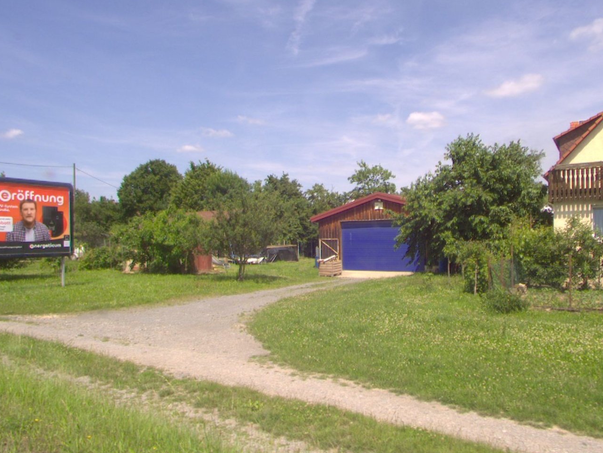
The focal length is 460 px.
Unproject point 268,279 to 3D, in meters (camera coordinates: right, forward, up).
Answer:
(-1.63, 23.54, -2.58)

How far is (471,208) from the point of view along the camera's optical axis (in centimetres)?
2198

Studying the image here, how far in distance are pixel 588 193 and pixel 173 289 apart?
16064 mm

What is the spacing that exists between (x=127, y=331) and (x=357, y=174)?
54538mm

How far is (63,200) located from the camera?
19.5 m

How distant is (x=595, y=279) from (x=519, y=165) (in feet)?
25.9

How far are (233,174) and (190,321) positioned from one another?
4805 centimetres

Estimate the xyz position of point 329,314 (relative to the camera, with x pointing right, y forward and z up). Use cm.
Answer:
(67, 1075, -198)

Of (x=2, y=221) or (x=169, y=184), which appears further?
(x=169, y=184)

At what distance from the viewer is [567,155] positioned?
1863 cm

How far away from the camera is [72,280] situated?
72.0 feet

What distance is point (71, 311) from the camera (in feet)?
46.3

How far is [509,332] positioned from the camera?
8.11 m

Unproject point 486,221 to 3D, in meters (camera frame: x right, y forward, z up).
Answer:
(8.35, 20.32, 0.22)

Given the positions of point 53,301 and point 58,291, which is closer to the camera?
point 53,301

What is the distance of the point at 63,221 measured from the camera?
1944 centimetres

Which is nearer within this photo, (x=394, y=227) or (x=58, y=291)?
(x=58, y=291)

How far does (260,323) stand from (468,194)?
14177mm

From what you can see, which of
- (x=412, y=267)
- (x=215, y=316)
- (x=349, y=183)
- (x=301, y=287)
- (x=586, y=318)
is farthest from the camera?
(x=349, y=183)

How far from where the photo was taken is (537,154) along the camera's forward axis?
84.2 ft

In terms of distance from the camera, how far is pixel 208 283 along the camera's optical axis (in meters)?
20.1

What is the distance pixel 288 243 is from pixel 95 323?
36.2m

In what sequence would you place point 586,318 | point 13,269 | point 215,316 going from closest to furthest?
point 586,318
point 215,316
point 13,269
